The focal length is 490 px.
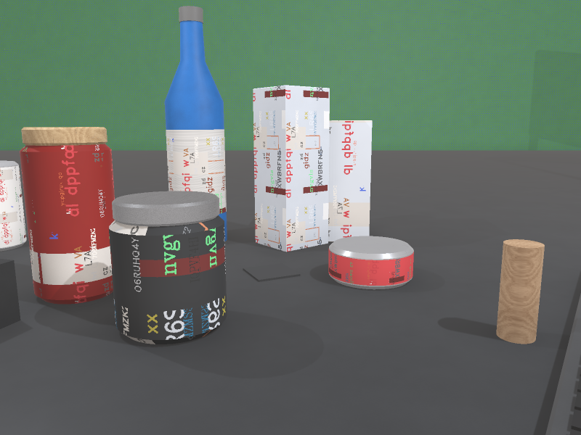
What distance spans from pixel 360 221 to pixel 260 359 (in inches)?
13.96

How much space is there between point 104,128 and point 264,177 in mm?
231

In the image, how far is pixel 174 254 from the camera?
331 millimetres

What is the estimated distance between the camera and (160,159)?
2.45 metres

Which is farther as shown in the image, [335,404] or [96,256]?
[96,256]

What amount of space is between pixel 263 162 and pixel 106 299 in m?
0.27

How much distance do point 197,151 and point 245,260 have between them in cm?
15.6

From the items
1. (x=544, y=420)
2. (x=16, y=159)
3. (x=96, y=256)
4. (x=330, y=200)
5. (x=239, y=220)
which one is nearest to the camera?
(x=544, y=420)

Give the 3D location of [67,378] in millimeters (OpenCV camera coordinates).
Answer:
(-137, 100, 300)

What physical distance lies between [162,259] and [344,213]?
35.7 cm

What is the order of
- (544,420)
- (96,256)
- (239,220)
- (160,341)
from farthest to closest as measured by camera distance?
1. (239,220)
2. (96,256)
3. (160,341)
4. (544,420)

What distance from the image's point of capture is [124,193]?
45.71 inches

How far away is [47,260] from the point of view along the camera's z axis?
415 mm

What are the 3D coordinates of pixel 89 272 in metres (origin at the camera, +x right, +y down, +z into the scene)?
(-0.175, 0.048, 0.425)

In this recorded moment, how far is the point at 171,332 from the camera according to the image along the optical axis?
34.0cm

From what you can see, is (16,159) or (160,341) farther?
(16,159)

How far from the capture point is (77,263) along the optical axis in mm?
418

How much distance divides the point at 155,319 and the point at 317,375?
0.12 meters

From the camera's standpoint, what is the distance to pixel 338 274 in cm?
47.5

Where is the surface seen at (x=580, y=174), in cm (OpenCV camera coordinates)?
(94.4, -14.1, 158.4)

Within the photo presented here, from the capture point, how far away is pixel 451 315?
1.307 feet

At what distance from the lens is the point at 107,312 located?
1.341ft

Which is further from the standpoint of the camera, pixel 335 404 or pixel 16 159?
pixel 16 159
